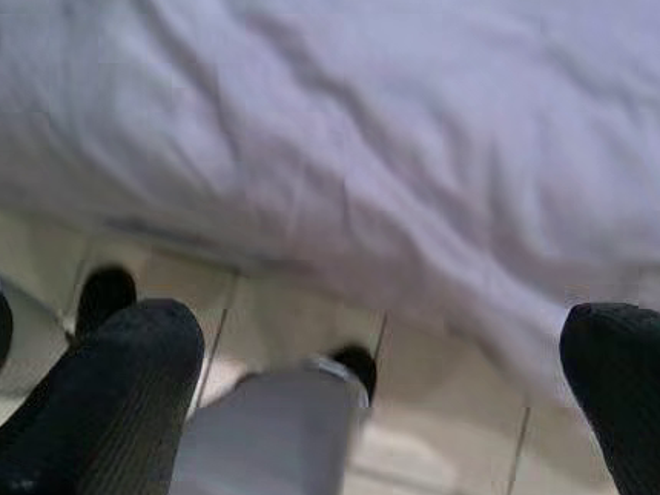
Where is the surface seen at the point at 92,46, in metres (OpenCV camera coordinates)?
(-0.113, -0.095, 0.301)

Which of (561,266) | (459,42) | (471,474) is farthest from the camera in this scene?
(471,474)

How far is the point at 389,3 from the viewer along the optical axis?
0.958 ft

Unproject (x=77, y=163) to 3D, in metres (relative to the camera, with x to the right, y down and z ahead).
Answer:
(-0.134, -0.044, 0.331)

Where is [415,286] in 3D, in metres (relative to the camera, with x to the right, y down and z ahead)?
(0.050, 0.024, 0.362)

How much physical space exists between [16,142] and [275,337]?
0.400 m

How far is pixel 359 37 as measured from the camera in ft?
0.956

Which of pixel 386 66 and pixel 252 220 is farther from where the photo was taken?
pixel 252 220

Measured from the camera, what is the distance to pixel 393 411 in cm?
68.0

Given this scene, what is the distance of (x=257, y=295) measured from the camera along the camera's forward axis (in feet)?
2.281

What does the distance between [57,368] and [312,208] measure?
0.811 ft

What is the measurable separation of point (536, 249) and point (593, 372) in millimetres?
235

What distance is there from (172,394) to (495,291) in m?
0.272

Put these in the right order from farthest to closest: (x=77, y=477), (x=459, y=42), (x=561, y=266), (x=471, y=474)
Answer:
(x=471, y=474) → (x=561, y=266) → (x=459, y=42) → (x=77, y=477)

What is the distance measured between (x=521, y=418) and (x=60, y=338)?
1.573 feet

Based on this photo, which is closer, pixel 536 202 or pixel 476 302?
pixel 536 202

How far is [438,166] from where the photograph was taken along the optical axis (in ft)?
0.982

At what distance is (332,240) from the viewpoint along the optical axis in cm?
32.8

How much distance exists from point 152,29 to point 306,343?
43.8 centimetres

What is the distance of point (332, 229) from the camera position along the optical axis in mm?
324

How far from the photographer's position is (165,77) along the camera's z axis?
0.986 ft

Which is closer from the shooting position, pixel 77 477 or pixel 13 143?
pixel 77 477

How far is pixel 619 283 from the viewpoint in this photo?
1.064ft
